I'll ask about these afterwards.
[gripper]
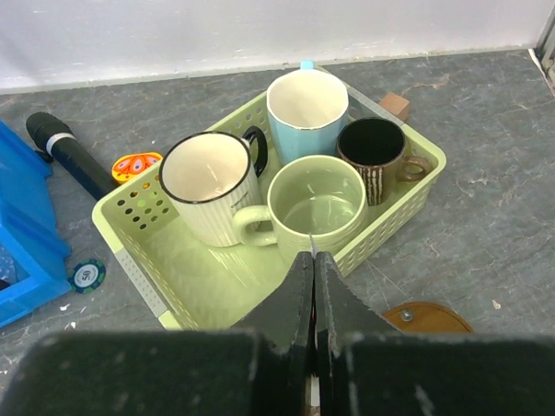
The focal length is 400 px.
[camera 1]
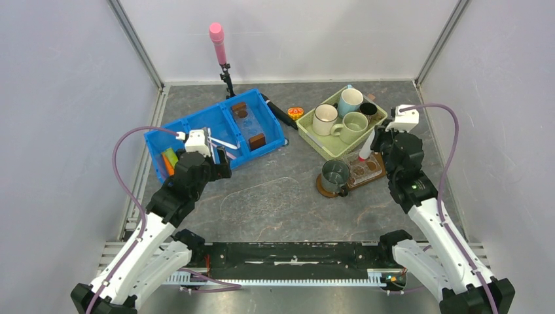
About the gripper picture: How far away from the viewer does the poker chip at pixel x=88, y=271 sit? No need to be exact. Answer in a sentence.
In camera coordinates, the poker chip at pixel x=88, y=271 has a depth of 46 cm.
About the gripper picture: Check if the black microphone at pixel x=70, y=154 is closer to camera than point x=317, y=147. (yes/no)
no
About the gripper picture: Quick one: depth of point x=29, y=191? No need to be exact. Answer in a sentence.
Relative to the camera, point x=29, y=191 sits at a depth of 48 cm.
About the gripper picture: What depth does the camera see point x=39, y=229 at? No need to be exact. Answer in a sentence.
The distance between the camera and point x=39, y=229 comes out to 44 cm.
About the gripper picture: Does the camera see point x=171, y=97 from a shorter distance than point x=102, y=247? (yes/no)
no
